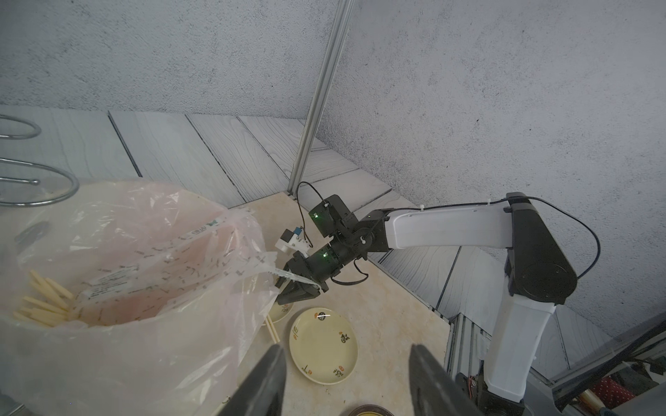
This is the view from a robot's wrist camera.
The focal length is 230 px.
Must the end effector translate rightward to align with the bag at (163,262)? No.
Approach-axis distance from fingertips to the bag, please. Roughly is fine. 17 cm.
